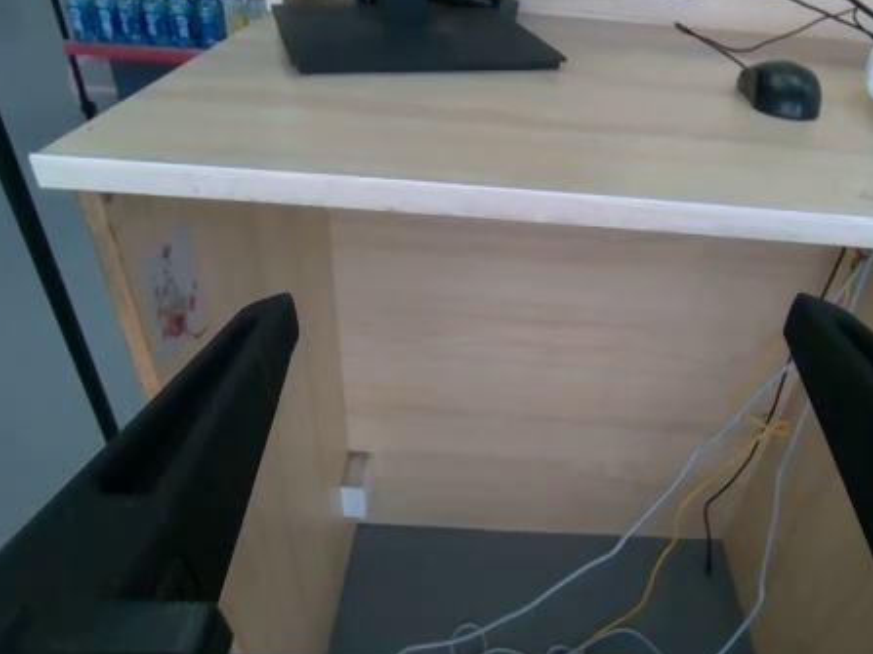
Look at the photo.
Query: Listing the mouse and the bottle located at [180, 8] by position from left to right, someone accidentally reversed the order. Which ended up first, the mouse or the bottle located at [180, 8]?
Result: The mouse.
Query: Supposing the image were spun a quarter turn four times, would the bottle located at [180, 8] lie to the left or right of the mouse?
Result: Left.
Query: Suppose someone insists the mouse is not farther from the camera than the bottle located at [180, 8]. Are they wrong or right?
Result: Right.
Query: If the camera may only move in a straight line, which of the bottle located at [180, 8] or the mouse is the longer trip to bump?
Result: The bottle.
